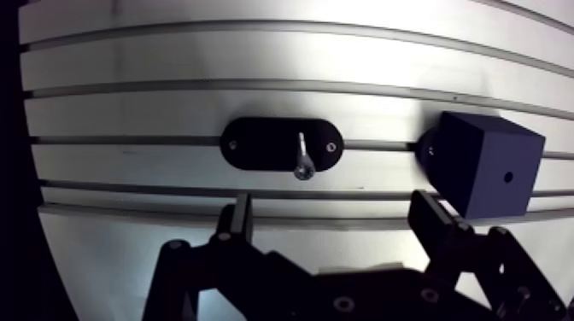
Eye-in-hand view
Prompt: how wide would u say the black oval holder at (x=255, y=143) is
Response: 4.4cm

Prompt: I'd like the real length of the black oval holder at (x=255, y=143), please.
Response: 10.4cm

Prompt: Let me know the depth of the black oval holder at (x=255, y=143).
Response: 26.5cm

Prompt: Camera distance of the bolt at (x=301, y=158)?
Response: 23.9cm

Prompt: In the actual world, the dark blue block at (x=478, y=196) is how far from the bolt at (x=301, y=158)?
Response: 14.7cm

